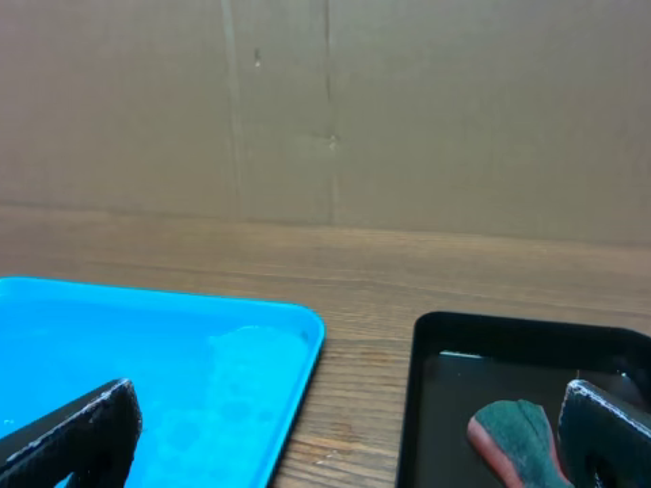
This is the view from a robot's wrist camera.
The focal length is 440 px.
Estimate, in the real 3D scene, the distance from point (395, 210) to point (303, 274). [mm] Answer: 181
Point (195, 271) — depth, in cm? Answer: 54.7
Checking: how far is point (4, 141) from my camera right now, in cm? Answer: 75.2
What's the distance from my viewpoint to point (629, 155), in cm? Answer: 51.9
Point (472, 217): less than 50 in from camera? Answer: Yes
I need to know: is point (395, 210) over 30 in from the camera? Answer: No
